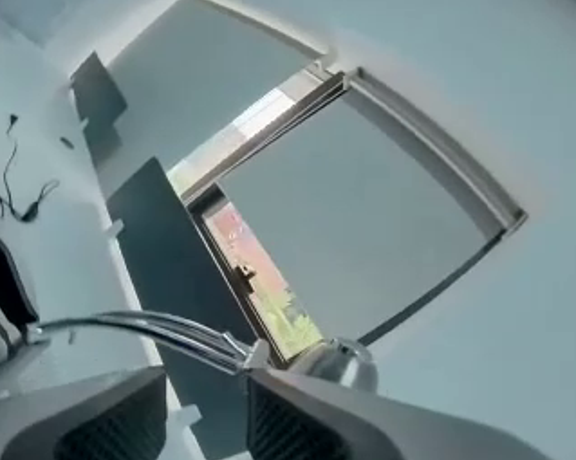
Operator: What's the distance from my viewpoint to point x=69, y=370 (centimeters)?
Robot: ~33.0 centimeters
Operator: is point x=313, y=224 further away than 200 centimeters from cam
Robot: no
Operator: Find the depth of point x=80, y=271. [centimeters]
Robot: ~49.6 centimeters
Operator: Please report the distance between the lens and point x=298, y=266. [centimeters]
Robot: ~83.9 centimeters
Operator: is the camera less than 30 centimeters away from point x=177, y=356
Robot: no
